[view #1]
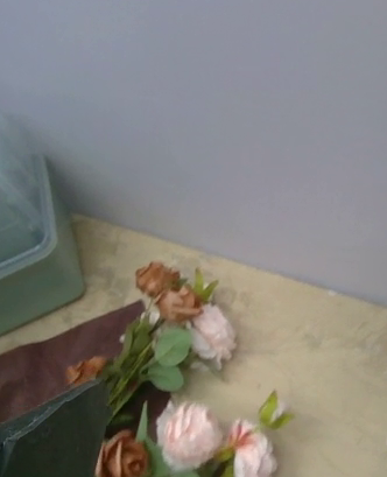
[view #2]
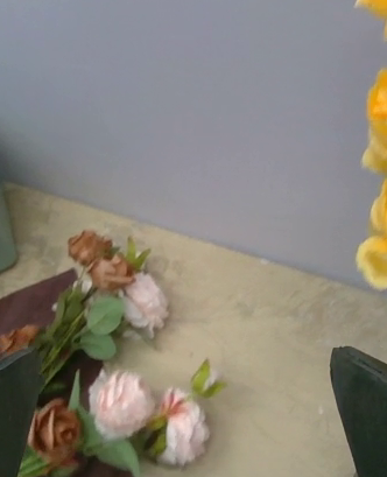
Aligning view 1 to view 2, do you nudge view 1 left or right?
left
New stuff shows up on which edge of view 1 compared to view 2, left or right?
left
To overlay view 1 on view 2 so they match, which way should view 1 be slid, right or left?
left
